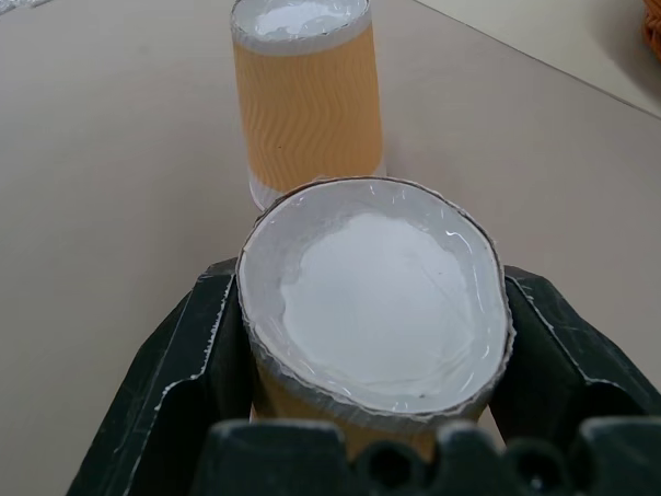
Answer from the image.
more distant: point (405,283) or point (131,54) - point (131,54)
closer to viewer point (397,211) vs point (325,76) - point (397,211)
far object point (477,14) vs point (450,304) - point (477,14)
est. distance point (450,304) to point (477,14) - 12.6 inches
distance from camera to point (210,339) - 2.5 inches
